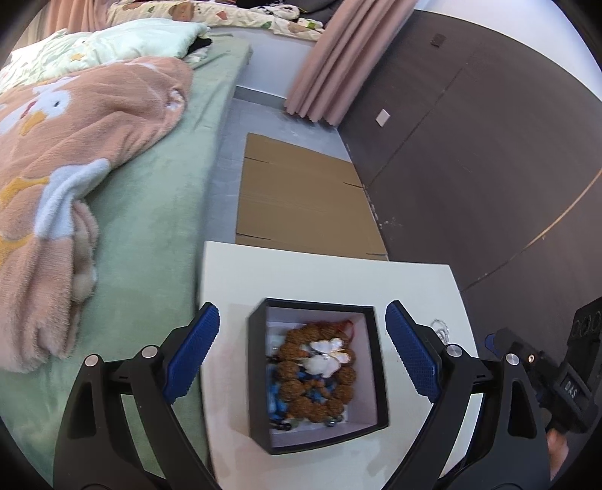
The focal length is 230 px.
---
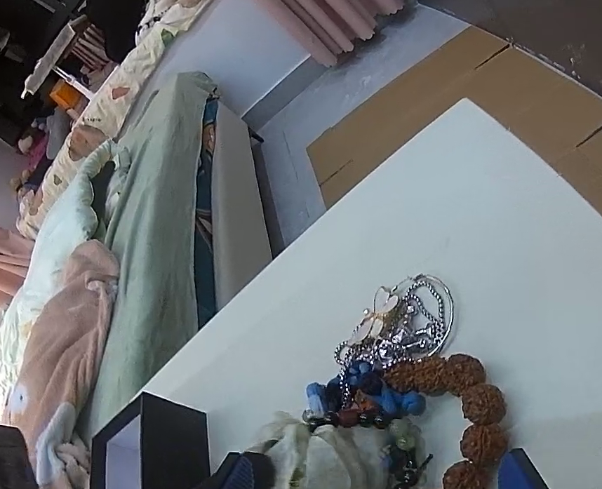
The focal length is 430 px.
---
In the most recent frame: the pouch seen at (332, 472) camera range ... 6 in
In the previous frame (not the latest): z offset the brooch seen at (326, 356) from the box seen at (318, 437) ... 2 in
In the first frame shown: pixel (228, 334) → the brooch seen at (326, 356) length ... 4 in
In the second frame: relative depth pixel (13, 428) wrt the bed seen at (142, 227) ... -23 in
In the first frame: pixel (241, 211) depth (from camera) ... 34 in
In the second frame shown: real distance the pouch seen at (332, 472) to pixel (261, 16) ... 68 in
